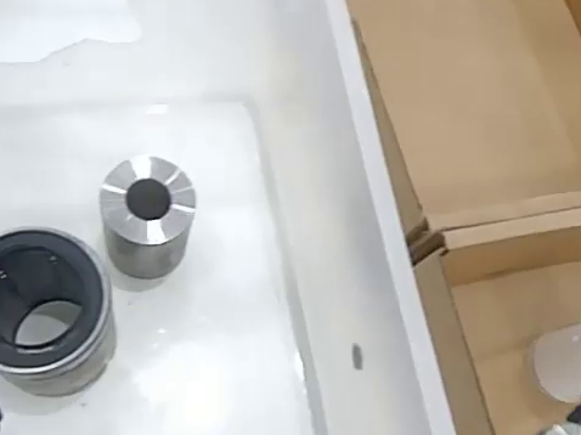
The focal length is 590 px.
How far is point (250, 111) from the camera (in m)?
0.31
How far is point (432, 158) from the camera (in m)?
0.32
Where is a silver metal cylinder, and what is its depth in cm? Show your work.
Location: (142, 198)
Endpoints: (102, 217), (193, 217)
Apparent span = 193 − 102 = 91 px
Physical span ≈ 3.5 cm
Depth = focal length × physical span ÷ apparent span = 590 × 3.5 ÷ 91 = 22.7 cm
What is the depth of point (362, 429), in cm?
23.5
